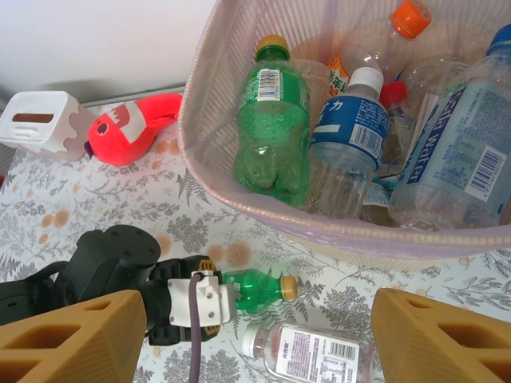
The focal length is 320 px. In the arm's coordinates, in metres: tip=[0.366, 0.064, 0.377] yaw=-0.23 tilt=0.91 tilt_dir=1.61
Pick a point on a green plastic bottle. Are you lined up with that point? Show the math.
Green plastic bottle: pixel (259, 289)
Going straight down, the gripper lands at: (348, 321)
Error right in the image ≈ -0.103 m
Error up in the image ≈ 0.040 m
Image right, in the arm's axes = (cos(yaw), sin(yaw)) = (cos(-0.23), sin(-0.23)) = (0.974, -0.228)
Image up, in the arm's axes = (-sin(yaw), cos(yaw)) = (0.228, 0.974)
Move = error right × image right + error up × image up = -0.103 × (0.974, -0.228) + 0.040 × (0.228, 0.974) = (-0.091, 0.062) m
Target = tip + move = (0.366, 0.064) + (-0.091, 0.062) = (0.275, 0.126) m
Length of the move = √((-0.091)² + 0.062²) = 0.110 m
Lined up (within 0.02 m)? 0.110 ≥ 0.02, so no
